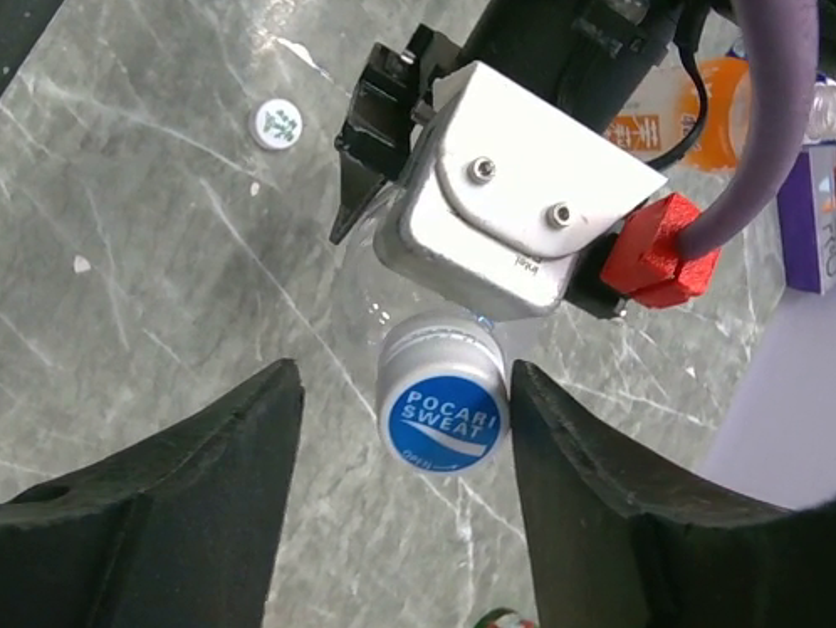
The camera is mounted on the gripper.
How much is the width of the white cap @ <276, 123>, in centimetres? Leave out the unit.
2.9

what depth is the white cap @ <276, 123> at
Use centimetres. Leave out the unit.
39.4

